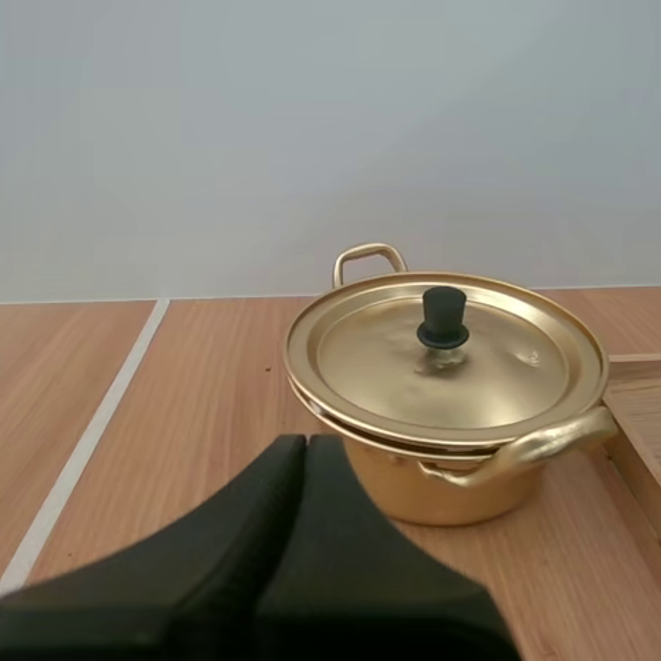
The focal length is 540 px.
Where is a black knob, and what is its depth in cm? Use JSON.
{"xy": [442, 331], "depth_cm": 27.7}
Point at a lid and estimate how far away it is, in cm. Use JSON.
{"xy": [450, 361], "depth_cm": 27.0}
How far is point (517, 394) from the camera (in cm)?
25.1
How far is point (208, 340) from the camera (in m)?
0.431
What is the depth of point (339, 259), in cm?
35.3
